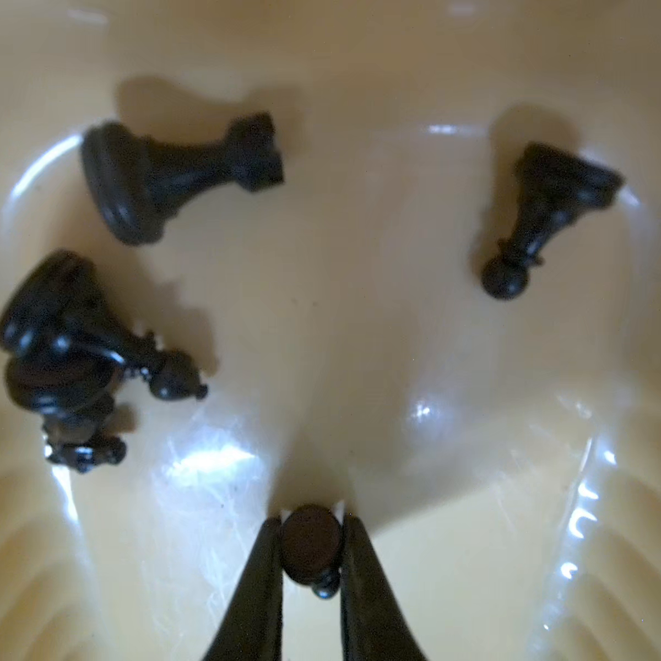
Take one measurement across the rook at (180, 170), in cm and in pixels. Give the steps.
True size: about 2.9 cm
Edges: (90, 192), (277, 147)
Apparent size = sqrt((277 - 90)^2 + (192 - 147)^2) = 192 px
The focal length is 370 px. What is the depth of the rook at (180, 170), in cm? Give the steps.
Depth = focal length * true size / apparent size = 370 * 2.9 / 192 = 5.6 cm
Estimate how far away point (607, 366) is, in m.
0.083
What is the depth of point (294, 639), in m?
0.114
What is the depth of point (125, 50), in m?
0.061
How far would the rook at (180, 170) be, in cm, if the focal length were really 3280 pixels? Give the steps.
Depth = focal length * true size / apparent size = 3280 * 2.9 / 192 = 49.5 cm
